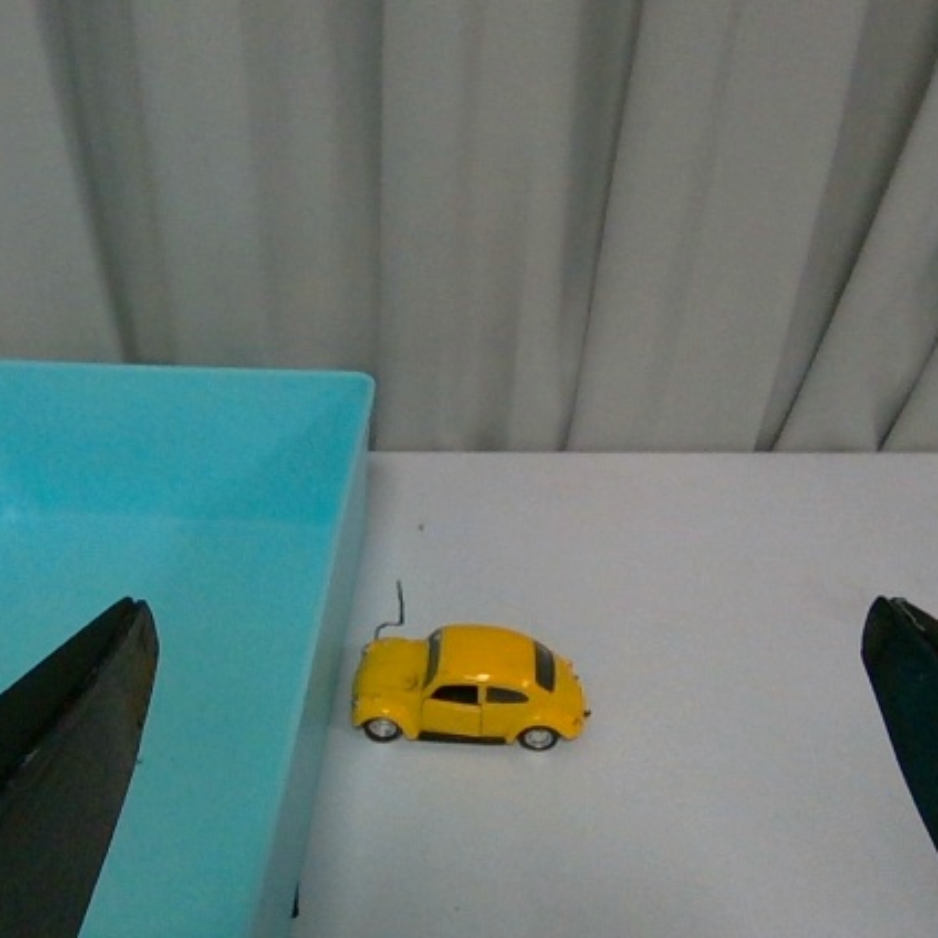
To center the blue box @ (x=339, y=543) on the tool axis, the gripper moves 4.2 centimetres left and 16.7 centimetres down.
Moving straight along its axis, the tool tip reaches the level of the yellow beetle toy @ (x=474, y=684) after 19.4 centimetres.
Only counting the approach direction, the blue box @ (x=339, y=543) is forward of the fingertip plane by 22.6 centimetres.
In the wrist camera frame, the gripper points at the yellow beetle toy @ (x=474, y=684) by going down.
